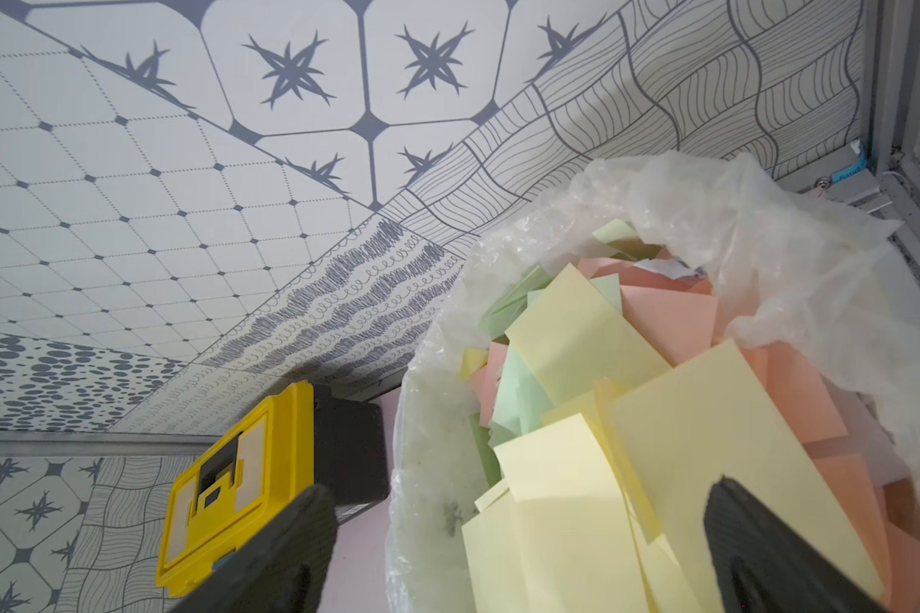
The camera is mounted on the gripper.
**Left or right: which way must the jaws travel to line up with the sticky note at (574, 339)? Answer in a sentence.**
Relative to my fingers, the sticky note at (574, 339) is on my right.

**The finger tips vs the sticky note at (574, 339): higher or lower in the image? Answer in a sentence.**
In the image, the finger tips appear lower than the sticky note at (574, 339).

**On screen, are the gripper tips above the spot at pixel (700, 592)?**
Yes.

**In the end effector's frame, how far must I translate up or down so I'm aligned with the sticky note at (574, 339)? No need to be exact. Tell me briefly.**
The gripper should go 1in down.

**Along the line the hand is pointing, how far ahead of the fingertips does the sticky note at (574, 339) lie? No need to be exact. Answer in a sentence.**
The forward distance from the fingertips along the gripper's pointing direction to the sticky note at (574, 339) is 4in.

